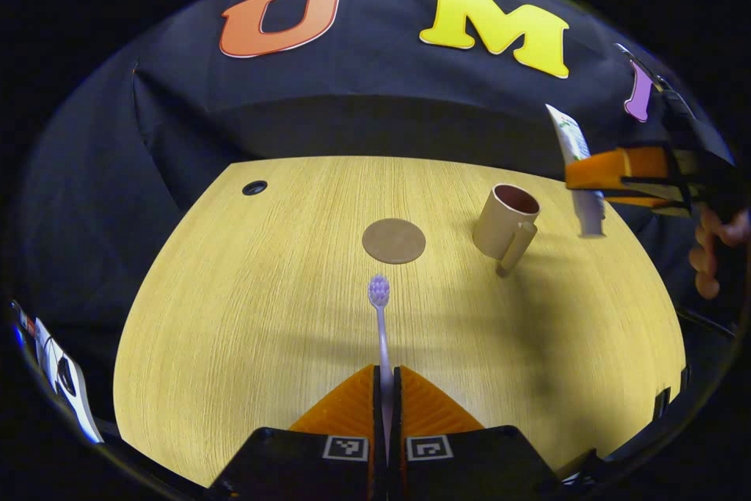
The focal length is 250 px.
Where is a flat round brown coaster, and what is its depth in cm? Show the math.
Pixel: (393, 240)
Edge pixels: (362, 241), (425, 241)
Apparent size = 425 - 362 = 63 px
Actual size ≈ 9.1 cm
Distance from the camera = focal length × actual size / apparent size = 250 × 9.1 / 63 = 36.1 cm
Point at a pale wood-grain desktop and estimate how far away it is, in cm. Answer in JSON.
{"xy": [266, 333], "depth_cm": 25.5}
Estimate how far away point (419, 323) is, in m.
0.281
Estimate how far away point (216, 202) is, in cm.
38.3
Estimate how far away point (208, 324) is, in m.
0.247
